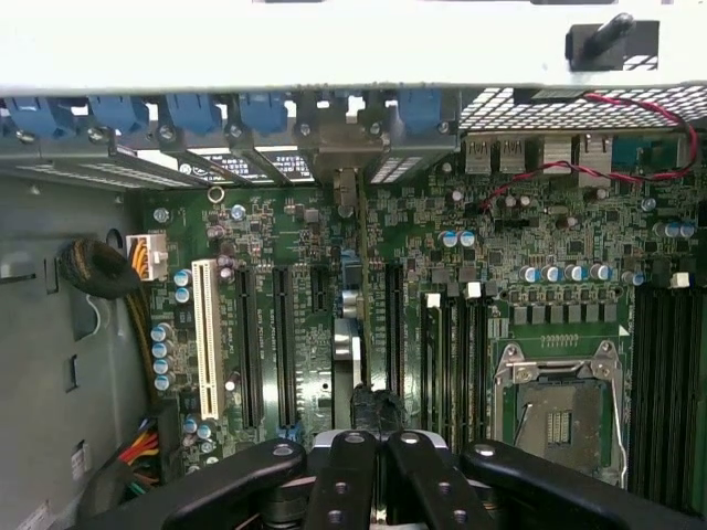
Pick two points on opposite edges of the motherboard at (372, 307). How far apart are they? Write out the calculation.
Actual size ≈ 27.5 cm
Edges: (150, 300), (635, 316)
Size in the image = √((635 − 150)² + (316 − 300)²) = 485 px
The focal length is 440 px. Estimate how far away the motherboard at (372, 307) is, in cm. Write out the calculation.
Distance from the camera = focal length × actual size / size in the image = 440 × 27.5 / 485 = 24.9 cm
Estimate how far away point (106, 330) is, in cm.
21.1
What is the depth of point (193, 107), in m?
0.113
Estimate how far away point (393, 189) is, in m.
0.238
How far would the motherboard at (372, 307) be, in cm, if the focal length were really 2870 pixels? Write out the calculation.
Distance from the camera = focal length × actual size / size in the image = 2870 × 27.5 / 485 = 162.7 cm
